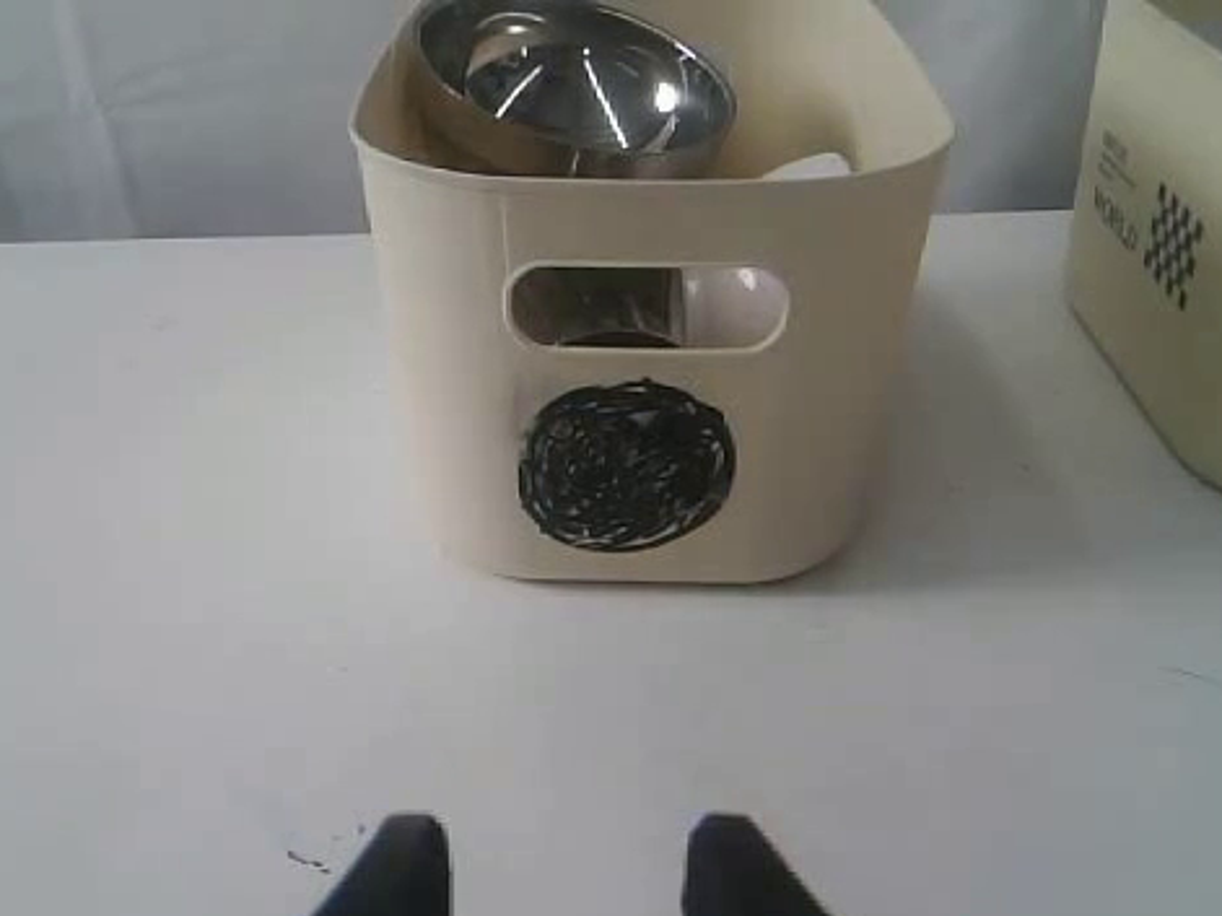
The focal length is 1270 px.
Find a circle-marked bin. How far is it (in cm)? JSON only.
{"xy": [701, 465], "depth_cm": 37.8}
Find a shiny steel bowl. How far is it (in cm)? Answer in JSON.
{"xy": [546, 89], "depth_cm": 47.9}
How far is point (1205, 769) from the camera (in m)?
0.356
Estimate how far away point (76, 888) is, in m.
0.323
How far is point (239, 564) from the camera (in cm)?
44.2
